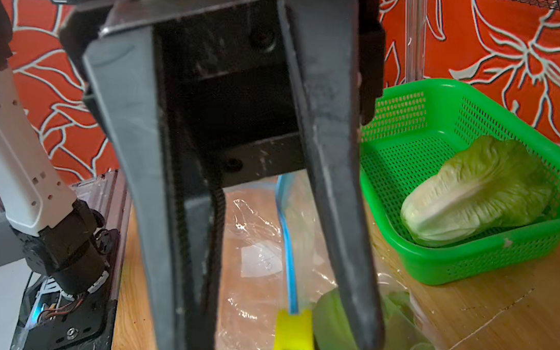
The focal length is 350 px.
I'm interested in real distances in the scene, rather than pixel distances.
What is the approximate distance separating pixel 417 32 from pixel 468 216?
1.844 ft

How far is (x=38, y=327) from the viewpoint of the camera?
524 mm

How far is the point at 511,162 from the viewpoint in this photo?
0.437 metres

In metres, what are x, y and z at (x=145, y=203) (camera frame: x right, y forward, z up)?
(-0.032, 0.086, -0.006)

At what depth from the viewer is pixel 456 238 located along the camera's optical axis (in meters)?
0.440

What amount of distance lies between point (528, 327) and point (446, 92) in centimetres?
39.7

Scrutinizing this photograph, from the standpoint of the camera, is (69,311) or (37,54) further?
(37,54)

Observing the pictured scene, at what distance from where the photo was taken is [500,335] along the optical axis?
1.251 ft

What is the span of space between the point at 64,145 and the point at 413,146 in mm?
744

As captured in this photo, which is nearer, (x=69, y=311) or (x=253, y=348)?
(x=253, y=348)

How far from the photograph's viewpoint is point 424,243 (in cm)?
45.9

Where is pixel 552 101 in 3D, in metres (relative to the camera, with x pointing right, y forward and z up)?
(0.458, 0.552, 0.116)

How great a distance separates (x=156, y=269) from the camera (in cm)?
8.3

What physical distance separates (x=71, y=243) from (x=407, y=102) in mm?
597

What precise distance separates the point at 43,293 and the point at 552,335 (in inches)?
27.43

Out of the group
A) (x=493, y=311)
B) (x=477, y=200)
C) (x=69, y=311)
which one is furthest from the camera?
(x=69, y=311)

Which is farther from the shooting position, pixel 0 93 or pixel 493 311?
pixel 493 311

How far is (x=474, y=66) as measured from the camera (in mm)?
699

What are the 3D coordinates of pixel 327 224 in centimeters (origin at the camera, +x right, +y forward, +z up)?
(1.2, 8.6, -1.1)

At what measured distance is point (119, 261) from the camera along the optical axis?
598 mm

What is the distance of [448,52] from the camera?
2.502ft

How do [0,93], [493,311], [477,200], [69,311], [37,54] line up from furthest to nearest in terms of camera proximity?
[37,54]
[69,311]
[477,200]
[493,311]
[0,93]

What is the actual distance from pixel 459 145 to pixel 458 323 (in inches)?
13.20
